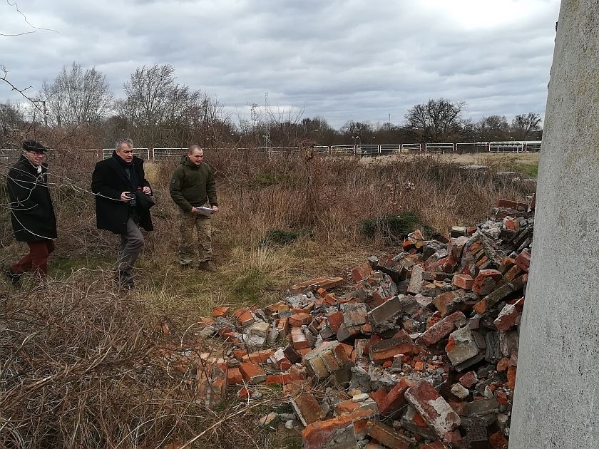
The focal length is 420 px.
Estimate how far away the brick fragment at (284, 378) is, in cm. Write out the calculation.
Edges: (264, 381), (303, 378)
Actual size ≈ 35.8 cm
Size in pixels = √((303 − 264)² + (381 − 378)²) = 39 px
Distance from the camera = focal length × actual size / size in pixels = 420 × 35.8 / 39 = 385.5 cm
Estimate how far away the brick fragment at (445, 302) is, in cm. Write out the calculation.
Edges: (436, 308), (458, 293)
Actual size ≈ 26.7 cm
Size in pixels = √((458 − 436)² + (308 − 293)²) = 27 px
Distance from the camera = focal length × actual size / size in pixels = 420 × 26.7 / 27 = 415.3 cm
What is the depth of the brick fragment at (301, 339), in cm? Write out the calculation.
Edges: (295, 326), (300, 349)
Actual size ≈ 25.0 cm
Size in pixels = √((300 − 295)² + (349 − 326)²) = 24 px
Distance from the camera = focal length × actual size / size in pixels = 420 × 25.0 / 24 = 437.5 cm
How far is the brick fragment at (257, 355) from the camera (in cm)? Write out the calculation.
Edges: (241, 360), (273, 354)
Actual size ≈ 33.0 cm
Size in pixels = √((273 − 241)² + (360 − 354)²) = 33 px
Distance from the camera = focal length × actual size / size in pixels = 420 × 33.0 / 33 = 420.0 cm
